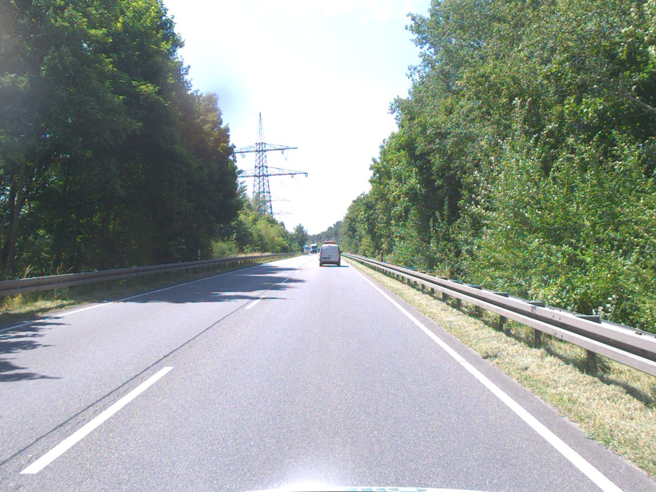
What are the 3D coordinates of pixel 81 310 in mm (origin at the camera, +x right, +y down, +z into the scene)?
(-5906, 1462, 15998)

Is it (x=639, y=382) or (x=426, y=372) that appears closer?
(x=639, y=382)

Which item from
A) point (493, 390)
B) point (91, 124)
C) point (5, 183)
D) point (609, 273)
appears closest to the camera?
point (493, 390)

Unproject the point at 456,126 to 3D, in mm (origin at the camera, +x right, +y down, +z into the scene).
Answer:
(5096, -4519, 26216)

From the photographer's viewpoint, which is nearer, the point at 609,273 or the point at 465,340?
the point at 465,340

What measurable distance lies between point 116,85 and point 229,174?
72.1 ft

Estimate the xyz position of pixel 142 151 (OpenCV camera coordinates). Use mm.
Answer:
(-7631, -3726, 27399)

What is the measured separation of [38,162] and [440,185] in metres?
16.5

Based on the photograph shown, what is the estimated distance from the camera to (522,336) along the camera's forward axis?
404 inches

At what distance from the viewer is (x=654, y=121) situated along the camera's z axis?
59.0 feet

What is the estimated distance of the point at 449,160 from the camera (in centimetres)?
2879

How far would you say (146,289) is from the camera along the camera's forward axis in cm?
2329

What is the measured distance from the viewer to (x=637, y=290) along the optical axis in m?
10.6

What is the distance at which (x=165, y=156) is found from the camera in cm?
2710

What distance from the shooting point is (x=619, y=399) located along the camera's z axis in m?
6.25

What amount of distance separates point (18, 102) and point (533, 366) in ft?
68.2

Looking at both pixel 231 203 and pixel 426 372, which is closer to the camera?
pixel 426 372

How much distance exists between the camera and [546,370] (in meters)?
7.92

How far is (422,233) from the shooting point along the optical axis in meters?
43.6

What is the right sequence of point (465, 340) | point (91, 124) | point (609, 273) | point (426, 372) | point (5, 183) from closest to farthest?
point (426, 372), point (465, 340), point (609, 273), point (91, 124), point (5, 183)

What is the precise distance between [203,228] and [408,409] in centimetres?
4613

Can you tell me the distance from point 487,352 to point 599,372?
193cm

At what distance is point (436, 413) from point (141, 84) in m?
21.1
